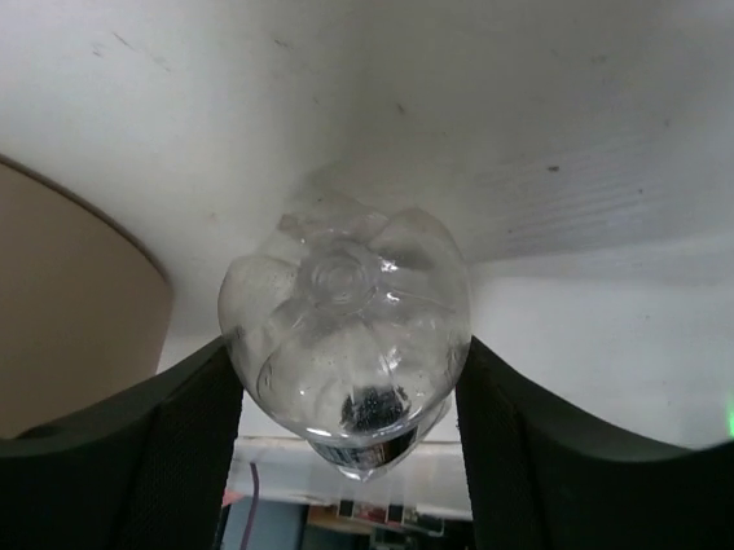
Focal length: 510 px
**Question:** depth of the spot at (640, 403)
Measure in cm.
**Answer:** about 26 cm

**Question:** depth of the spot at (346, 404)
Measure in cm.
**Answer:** about 11 cm

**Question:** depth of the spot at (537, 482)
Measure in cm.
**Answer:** about 7 cm

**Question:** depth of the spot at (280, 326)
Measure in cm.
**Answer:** about 11 cm

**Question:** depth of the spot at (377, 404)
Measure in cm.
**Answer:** about 11 cm

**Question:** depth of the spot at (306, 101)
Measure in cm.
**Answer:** about 12 cm

